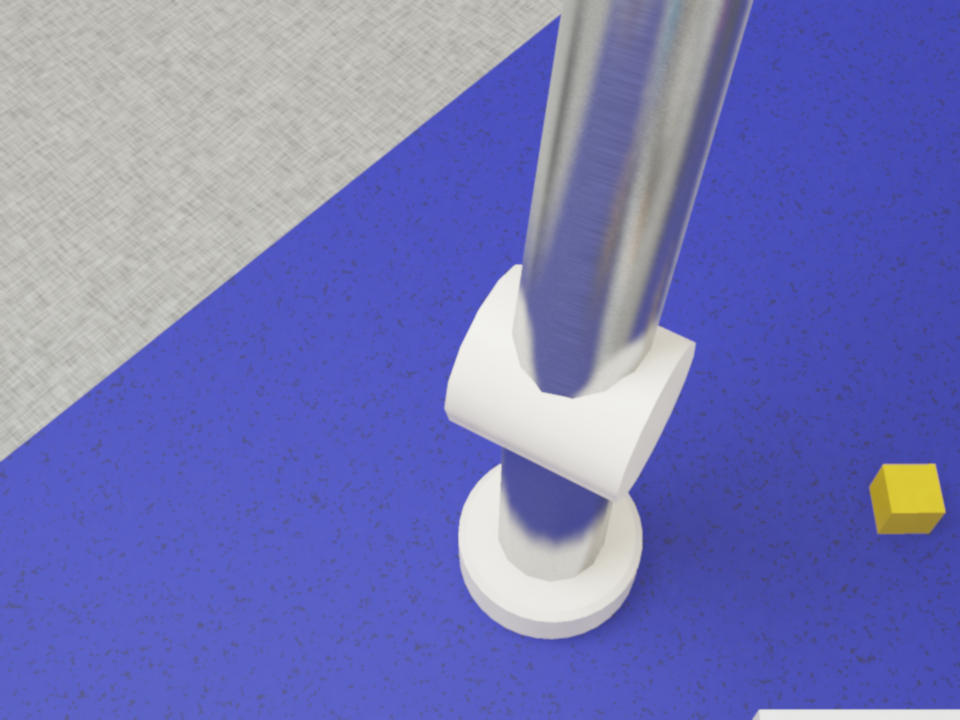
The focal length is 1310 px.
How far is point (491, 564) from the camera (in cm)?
69.1
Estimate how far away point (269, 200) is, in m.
2.027
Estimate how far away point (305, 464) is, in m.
0.759
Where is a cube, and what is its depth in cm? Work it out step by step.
Location: (906, 499)
Endpoints: (872, 500), (941, 497)
Apparent size = sqrt((941 - 872)^2 + (500 - 497)^2) = 69 px
Actual size ≈ 3.8 cm
Distance = focal length * actual size / apparent size = 1310 * 3.8 / 69 = 72.1 cm
